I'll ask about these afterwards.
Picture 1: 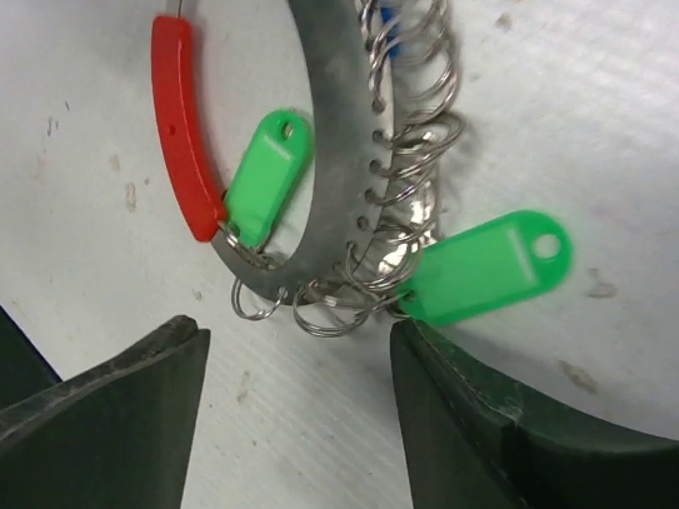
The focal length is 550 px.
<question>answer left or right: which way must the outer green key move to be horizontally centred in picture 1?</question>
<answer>Left</answer>
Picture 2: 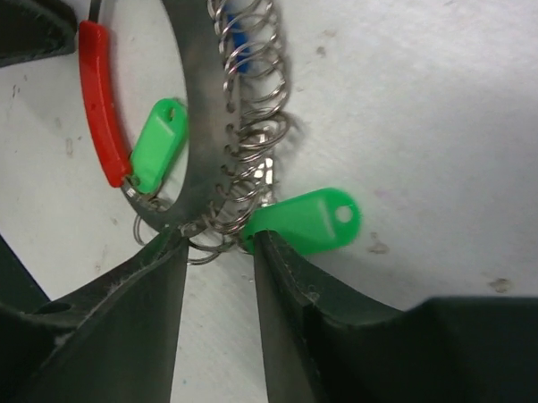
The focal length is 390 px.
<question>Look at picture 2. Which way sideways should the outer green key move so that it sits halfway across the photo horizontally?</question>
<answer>Right</answer>
